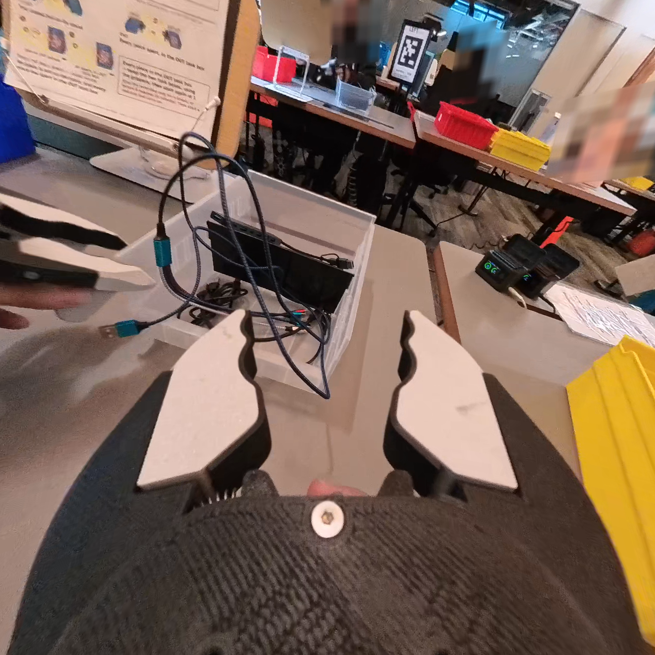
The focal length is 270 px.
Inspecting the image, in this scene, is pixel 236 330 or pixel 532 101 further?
pixel 532 101

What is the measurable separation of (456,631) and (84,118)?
628 millimetres

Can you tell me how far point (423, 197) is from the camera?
10.322ft

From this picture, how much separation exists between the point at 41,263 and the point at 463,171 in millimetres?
1829

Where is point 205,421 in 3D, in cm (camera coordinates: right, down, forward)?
(-3.2, 2.5, 7.2)

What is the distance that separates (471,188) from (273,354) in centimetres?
457.0

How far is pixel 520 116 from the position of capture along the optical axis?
8.635 feet

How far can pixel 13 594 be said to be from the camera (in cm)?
16.6

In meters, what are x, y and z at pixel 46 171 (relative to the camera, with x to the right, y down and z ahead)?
(-0.470, -0.261, 0.459)

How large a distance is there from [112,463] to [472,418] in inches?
3.50

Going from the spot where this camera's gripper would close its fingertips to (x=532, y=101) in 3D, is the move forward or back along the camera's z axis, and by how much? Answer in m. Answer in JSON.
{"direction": "forward", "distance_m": 2.405}

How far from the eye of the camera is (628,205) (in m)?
1.48

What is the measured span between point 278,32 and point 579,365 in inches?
70.16

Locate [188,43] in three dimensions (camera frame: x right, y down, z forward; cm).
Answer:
(-19.4, -39.6, 38.4)

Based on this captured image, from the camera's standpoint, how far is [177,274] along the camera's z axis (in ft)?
1.03

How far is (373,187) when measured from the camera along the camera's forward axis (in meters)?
1.91

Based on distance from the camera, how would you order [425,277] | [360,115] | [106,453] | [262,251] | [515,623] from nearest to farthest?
[515,623]
[106,453]
[262,251]
[425,277]
[360,115]

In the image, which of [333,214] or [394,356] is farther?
[333,214]

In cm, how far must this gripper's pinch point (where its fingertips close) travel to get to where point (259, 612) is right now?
11.6

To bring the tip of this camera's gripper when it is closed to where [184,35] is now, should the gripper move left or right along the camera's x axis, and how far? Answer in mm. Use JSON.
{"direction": "left", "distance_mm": 199}

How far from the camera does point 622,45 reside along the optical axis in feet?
15.56

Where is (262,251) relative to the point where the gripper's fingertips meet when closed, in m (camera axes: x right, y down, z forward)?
(-0.085, -0.091, 0.213)

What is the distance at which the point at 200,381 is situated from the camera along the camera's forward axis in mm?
84

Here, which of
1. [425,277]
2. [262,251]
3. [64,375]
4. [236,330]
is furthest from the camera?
[425,277]

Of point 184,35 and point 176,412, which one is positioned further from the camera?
point 184,35

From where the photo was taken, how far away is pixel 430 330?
109 millimetres

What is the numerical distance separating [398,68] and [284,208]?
2376mm
